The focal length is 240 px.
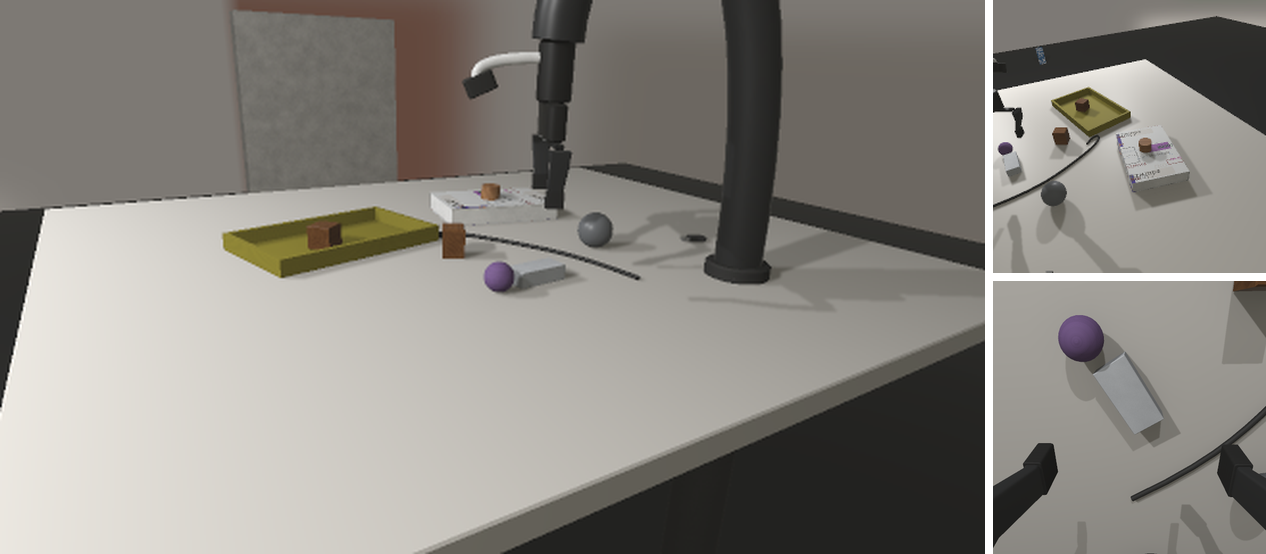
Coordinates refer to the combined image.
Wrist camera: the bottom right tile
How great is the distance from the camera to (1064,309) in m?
0.221

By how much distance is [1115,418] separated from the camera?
0.265m

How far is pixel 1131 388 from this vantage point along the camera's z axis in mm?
227

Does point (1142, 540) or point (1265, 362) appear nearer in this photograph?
point (1265, 362)

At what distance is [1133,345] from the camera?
0.232 meters

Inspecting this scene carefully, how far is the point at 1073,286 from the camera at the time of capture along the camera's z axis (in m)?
0.213

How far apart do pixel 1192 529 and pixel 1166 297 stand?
0.297 meters

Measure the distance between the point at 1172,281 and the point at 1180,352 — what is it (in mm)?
63

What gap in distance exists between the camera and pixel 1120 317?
8.74 inches

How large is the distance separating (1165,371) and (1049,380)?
121mm

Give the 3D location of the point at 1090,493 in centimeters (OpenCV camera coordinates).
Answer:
(-5.1, 9.9, 30.9)

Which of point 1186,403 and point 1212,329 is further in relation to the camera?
point 1186,403

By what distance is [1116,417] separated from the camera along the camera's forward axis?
0.866ft

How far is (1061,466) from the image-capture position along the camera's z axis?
0.293 meters

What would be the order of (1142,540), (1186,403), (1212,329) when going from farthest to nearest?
(1142,540)
(1186,403)
(1212,329)

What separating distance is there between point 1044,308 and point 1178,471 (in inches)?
9.08

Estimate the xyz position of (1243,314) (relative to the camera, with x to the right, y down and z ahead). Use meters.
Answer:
(0.106, -0.096, 0.218)

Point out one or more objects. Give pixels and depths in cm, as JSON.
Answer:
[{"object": "block", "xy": [1129, 393], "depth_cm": 22.9}, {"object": "ball", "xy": [1080, 338], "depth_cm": 19.3}]
